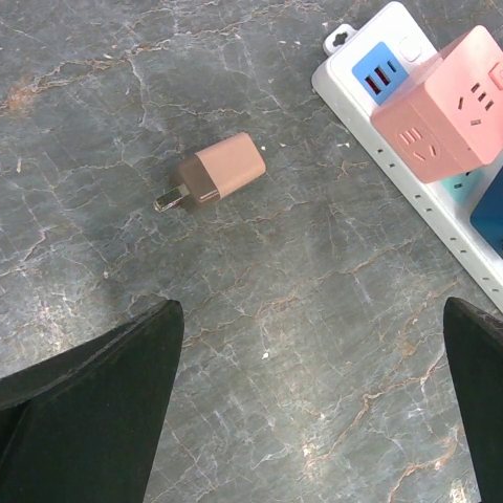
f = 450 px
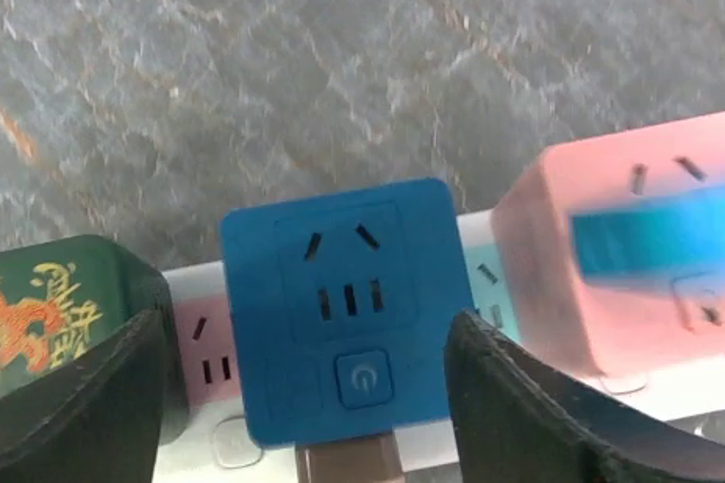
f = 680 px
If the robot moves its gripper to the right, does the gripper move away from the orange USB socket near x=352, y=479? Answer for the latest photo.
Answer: no
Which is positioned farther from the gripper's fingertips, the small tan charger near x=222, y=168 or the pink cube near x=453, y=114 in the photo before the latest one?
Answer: the pink cube
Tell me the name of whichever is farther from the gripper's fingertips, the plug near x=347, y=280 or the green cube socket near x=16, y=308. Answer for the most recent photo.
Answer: the green cube socket
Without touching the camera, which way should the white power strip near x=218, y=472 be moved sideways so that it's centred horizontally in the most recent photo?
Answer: right
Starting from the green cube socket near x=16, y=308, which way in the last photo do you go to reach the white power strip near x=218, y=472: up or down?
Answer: down
